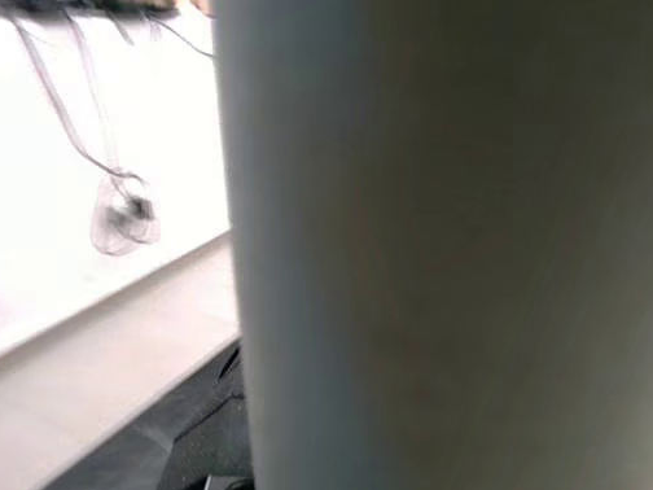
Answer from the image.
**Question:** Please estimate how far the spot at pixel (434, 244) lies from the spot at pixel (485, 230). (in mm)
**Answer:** 5

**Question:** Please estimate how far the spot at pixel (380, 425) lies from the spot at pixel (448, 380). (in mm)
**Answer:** 9

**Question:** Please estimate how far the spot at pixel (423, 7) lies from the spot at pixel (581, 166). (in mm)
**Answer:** 18

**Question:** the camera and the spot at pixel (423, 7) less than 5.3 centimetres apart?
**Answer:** Yes.

